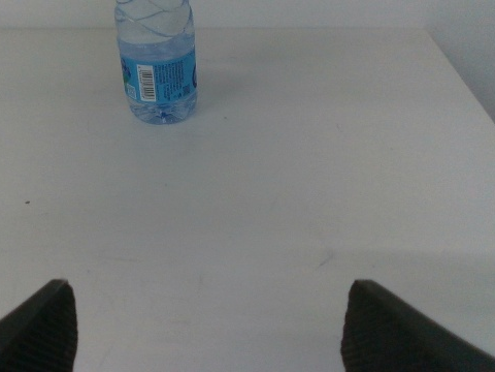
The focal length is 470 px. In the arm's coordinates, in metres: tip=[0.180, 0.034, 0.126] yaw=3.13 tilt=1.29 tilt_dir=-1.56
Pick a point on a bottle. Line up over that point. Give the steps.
Bottle: at (153, 21)
Going straight down, the gripper lands: below the picture
Gap right in the picture ≈ -0.036 m
Gap up in the picture ≈ 0.295 m
Picture right, in the arm's axes = (cos(yaw), sin(yaw)) = (cos(3.13), sin(3.13)) = (-1.000, 0.012)
Picture up, in the arm's axes = (-sin(yaw), cos(yaw)) = (-0.012, -1.000)
Move = gap right * picture right + gap up * picture up = -0.036 * (-1.000, 0.012) + 0.295 * (-0.012, -1.000) = (0.032, -0.295) m
Target = tip + move = (0.180, 0.034) + (0.032, -0.295) = (0.212, -0.261) m
Distance to move = sqrt(0.032^2 + (-0.295)^2) = 0.297 m
Already lined up (within 0.02 m)? 0.297 >= 0.02, so no
